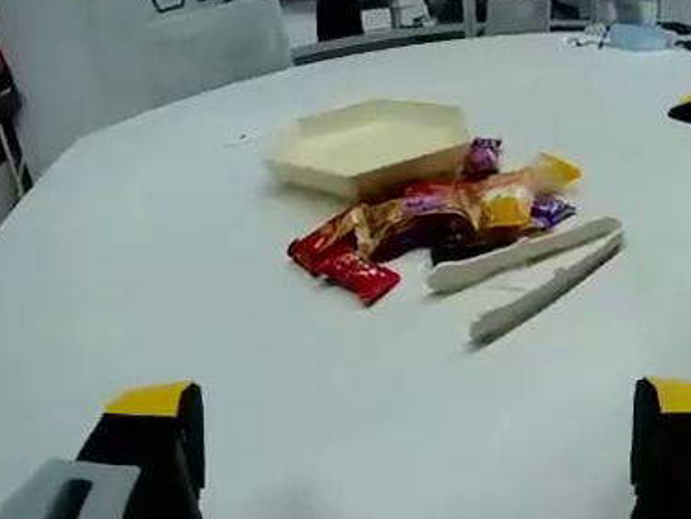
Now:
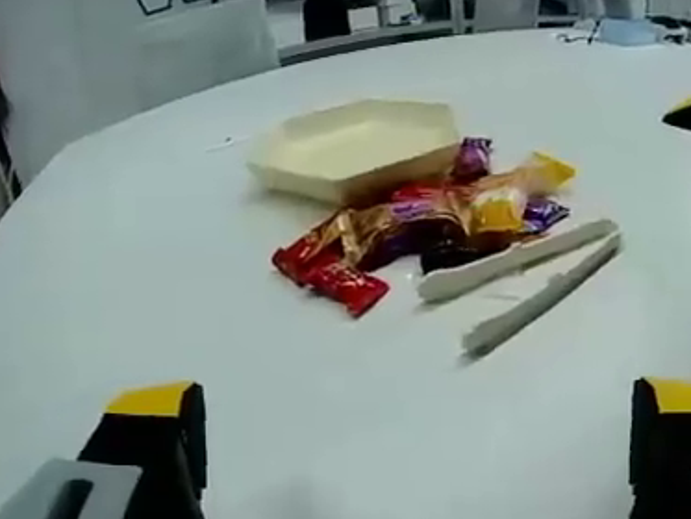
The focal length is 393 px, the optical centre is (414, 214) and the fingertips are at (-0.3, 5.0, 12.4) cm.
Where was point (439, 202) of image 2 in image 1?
[450, 198]
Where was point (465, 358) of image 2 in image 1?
[471, 346]
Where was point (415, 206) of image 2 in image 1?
[427, 201]
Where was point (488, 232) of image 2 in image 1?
[496, 227]
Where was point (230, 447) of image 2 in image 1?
[233, 443]
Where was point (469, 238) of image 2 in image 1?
[478, 232]
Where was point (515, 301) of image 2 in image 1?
[520, 292]
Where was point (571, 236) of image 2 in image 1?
[576, 233]
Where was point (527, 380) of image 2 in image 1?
[530, 369]
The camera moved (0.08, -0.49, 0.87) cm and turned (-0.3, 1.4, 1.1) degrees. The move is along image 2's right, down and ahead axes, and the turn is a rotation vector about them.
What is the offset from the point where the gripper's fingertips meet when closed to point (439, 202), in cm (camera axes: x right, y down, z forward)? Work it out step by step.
Same point in image 1: (450, 198)
Lens distortion: small
Corrected for the turn = (450, 198) rotated by (0.3, -1.4, -1.1) degrees = (440, 195)
Parallax in y = 195 - 202 = -7 px, too small to triangulate
Estimated depth ≈ 26.0 cm
Right of the camera = (x - centre x) × depth / focal length = (439 - 414) × 26.0 / 393 = 1.7 cm
Down from the camera = (y - centre y) × depth / focal length = (202 - 214) × 26.0 / 393 = -0.8 cm
Offset = (right, down, depth) - fingertips = (1.7, -0.8, 26.0) - (-0.3, 5.0, 12.4) = (2.0, -5.8, 13.6) cm
Is that point where the fingertips would close? no
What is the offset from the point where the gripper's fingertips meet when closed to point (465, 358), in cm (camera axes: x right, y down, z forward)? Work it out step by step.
Same point in image 1: (471, 346)
Lens distortion: small
Corrected for the turn = (471, 346) rotated by (0.3, -1.4, -1.1) degrees = (464, 342)
Parallax in y = 342 - 358 = -16 px
Pixels from centre = 342 - 214 = 128 px
Depth = (focal length × move down - pixels from centre × move ahead) / parallax = (393 × (-0.49) - 128 × 0.87) / (-16) = (-192.57 - 111.36) / (-16) = -303.93 / (-16) = 19.0 cm
Right of the camera ≈ 2.6 cm
Down from the camera ≈ 7.3 cm
Offset = (right, down, depth) - fingertips = (2.6, 7.3, 19.0) - (-0.3, 5.0, 12.4) = (2.9, 2.3, 6.6) cm
Is that point where the fingertips would close? no
